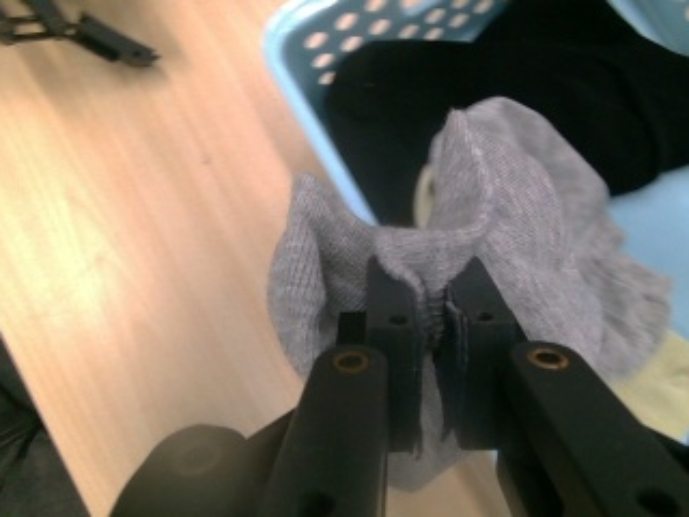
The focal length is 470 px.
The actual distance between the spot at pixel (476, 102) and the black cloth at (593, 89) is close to 59 mm.
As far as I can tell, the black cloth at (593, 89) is 231 mm from the camera.
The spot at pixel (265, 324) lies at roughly 261 mm from the camera.
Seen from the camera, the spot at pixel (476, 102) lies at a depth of 242 mm.
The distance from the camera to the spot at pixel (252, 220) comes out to 267 mm.
